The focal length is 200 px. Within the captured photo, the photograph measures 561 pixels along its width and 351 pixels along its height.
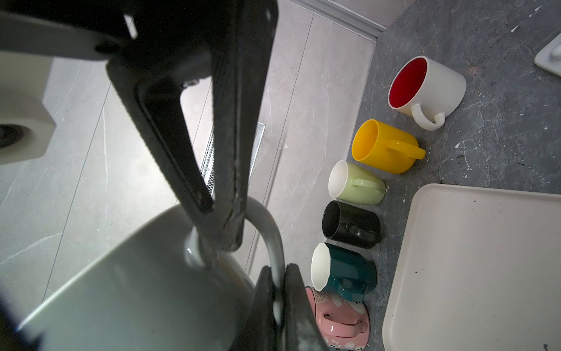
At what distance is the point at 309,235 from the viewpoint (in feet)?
2.16

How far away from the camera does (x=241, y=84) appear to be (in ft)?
0.17

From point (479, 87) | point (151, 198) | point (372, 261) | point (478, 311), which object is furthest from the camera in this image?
point (151, 198)

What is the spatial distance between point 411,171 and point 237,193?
16.36 inches

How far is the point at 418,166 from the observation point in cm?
36.8

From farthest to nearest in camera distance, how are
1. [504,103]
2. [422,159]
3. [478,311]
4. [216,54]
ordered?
[422,159] > [504,103] > [478,311] > [216,54]

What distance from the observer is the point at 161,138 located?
7.0 centimetres

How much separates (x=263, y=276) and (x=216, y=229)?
0.109 feet

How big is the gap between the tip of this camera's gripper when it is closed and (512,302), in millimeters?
283

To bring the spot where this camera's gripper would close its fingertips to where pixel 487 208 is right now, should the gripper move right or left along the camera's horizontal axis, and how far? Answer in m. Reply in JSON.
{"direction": "right", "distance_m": 0.263}

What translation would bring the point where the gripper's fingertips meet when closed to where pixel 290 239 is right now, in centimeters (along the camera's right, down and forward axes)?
(3.4, 17.3, 55.5)

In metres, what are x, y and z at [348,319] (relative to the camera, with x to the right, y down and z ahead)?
(0.124, 0.263, 0.360)

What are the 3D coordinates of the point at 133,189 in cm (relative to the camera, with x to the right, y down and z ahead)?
(-42.3, 6.1, 56.3)

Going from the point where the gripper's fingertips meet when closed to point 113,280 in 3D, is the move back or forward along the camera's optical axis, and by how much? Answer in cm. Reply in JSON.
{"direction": "back", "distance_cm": 3.1}

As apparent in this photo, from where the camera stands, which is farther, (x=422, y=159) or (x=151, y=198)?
(x=151, y=198)

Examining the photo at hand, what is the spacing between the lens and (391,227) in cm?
39.2

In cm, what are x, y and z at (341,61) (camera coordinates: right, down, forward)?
(21.1, -34.1, 68.4)

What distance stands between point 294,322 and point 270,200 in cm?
57.9

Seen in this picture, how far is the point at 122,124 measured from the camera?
1.838 feet

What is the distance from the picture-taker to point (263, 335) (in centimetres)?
6.2

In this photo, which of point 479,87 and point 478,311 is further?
point 479,87

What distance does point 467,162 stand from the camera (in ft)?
0.94

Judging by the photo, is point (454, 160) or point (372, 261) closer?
point (454, 160)

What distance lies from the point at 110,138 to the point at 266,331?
0.69 metres

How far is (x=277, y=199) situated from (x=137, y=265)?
0.58 m

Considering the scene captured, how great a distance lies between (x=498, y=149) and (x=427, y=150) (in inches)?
4.16

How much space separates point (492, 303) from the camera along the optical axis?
22.2 cm
